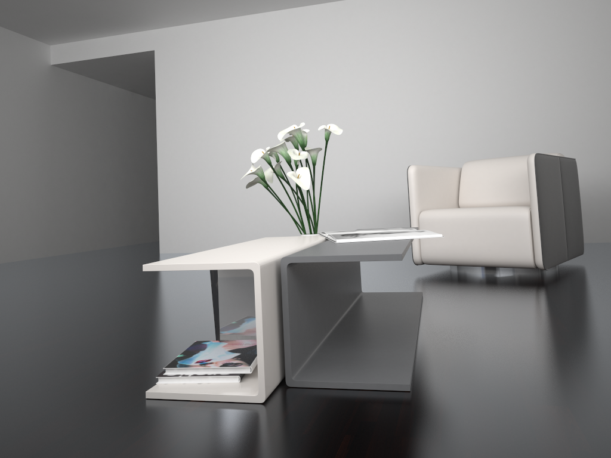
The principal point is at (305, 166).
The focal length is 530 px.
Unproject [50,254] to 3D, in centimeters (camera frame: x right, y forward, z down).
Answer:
(-295, 607, 102)

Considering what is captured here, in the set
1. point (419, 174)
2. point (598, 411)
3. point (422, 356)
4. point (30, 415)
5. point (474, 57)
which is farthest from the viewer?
point (474, 57)

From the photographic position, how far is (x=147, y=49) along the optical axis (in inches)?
233

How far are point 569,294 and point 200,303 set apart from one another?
167 cm

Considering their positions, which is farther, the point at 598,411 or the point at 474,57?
the point at 474,57

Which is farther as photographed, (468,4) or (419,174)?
(468,4)

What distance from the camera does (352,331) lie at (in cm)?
174

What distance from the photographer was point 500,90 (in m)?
4.86

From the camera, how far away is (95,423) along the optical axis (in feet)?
3.65

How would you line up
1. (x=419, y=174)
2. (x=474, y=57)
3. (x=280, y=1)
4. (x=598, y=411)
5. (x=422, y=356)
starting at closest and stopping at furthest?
(x=598, y=411), (x=422, y=356), (x=419, y=174), (x=474, y=57), (x=280, y=1)

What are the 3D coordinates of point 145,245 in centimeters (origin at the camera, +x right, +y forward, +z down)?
(-224, 734, 111)

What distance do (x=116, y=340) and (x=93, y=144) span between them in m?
5.58

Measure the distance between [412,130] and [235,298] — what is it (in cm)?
375

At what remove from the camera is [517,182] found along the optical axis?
11.0 feet

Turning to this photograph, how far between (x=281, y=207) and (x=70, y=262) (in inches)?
83.8

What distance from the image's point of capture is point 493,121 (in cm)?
486

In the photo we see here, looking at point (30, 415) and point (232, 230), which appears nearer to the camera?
point (30, 415)

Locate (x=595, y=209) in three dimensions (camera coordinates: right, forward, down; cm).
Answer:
(253, 459, 38)

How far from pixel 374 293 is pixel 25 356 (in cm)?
143

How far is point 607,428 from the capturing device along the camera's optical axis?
975 mm

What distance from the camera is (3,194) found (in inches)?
216

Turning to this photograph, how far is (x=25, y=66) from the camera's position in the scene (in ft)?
19.3

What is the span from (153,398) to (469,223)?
7.02 feet
